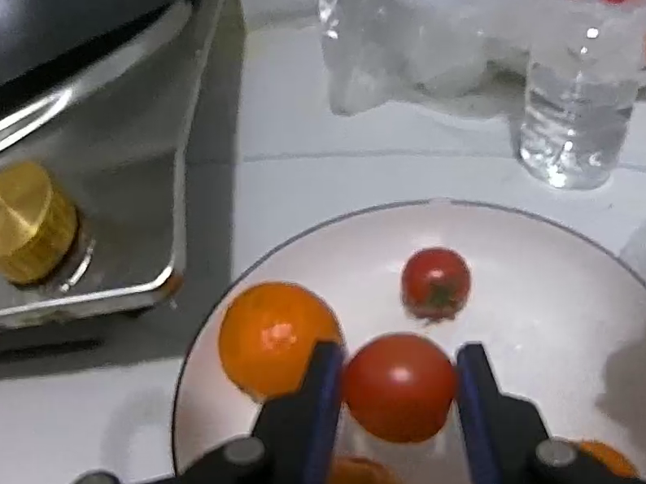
1. Does the right side of the frame lie nearer to the small tomato at pixel 436,281 than the left side does?
Yes
2. Would the small tomato at pixel 436,281 be cut away before the middle if you cropped the photo bit by bit from its left side?
No
3. Moving straight at a fixed speed, which of the small tomato at pixel 436,281 or the red tomato at pixel 399,386 would take the camera fewer seconds to touch?
The red tomato
